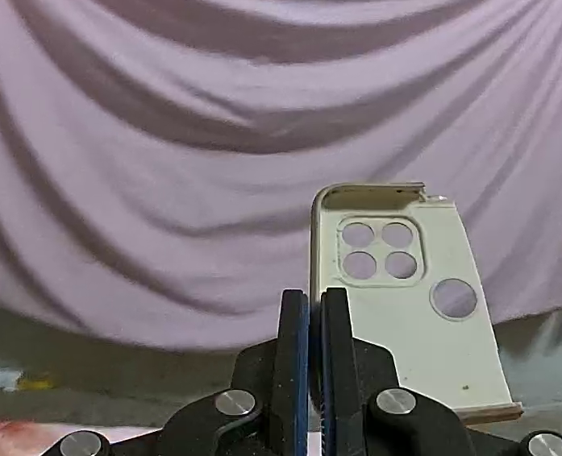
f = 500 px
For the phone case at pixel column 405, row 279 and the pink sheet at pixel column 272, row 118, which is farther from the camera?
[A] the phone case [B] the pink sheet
[B] the pink sheet
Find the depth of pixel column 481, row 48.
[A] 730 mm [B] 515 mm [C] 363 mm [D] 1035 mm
[D] 1035 mm
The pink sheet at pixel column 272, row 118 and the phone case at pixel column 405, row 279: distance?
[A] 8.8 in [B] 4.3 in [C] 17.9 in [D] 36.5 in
[D] 36.5 in
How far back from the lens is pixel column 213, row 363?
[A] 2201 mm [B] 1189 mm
[B] 1189 mm
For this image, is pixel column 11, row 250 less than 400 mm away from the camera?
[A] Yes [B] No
[B] No
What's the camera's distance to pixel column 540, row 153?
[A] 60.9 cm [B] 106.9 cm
[B] 106.9 cm
